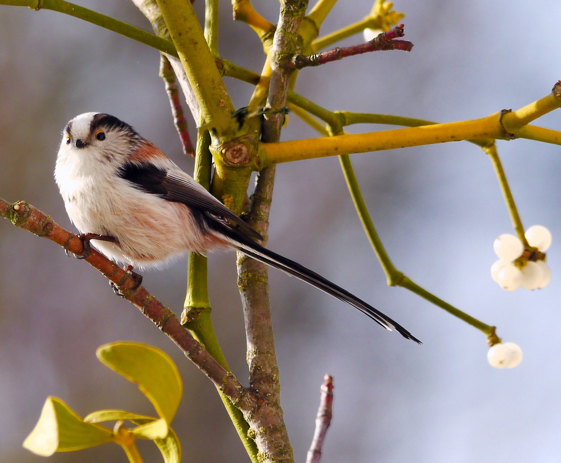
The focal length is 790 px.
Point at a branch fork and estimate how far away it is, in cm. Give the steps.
Pixel: (355, 50)
Edges: (286, 64), (410, 42)
Apparent span = sqrt((410 - 286)^2 + (64 - 42)^2) = 126 px
Real span ≈ 4.4 cm
Depth = focal length * real span / apparent span = 790 * 4.4 / 126 = 27.6 cm
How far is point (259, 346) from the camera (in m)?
0.286
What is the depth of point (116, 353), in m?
0.210
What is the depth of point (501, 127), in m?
0.262
